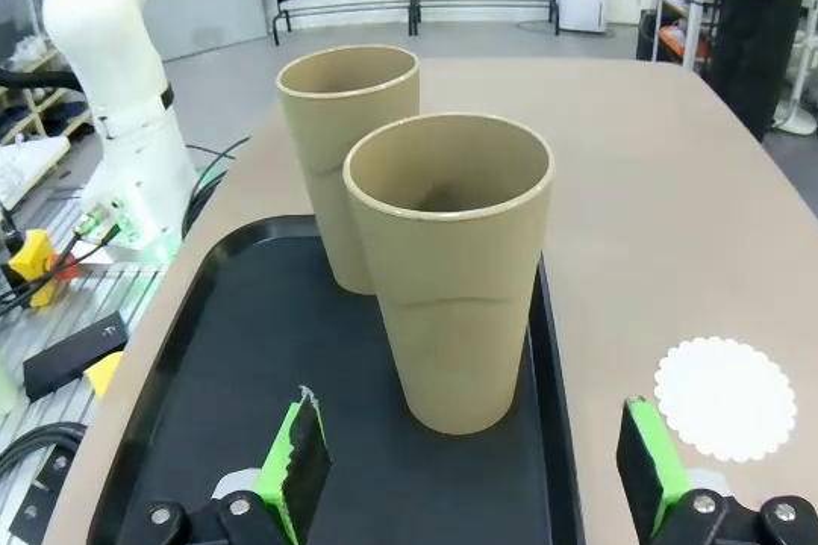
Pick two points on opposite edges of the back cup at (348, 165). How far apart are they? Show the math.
Physical size ≈ 16.7 cm
Edges: (348, 47), (348, 289)
Size in pixels = 289 − 47 = 242 px
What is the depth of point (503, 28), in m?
3.623
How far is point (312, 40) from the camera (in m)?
3.546
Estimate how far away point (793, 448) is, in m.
0.278
